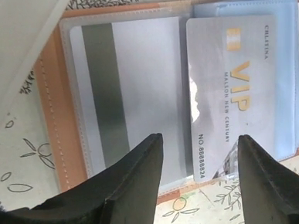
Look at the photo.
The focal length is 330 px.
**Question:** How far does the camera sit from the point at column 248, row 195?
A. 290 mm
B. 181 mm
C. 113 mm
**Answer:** C

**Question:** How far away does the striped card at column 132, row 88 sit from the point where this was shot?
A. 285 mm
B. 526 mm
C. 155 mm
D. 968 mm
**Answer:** C

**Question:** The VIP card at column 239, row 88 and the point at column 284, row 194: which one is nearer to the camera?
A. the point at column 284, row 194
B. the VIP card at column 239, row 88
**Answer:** A

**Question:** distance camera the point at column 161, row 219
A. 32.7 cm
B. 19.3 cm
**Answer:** B

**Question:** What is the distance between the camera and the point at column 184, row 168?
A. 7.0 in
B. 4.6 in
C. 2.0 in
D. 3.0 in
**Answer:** A

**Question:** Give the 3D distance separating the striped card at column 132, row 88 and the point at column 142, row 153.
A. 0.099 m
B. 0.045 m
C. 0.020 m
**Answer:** B

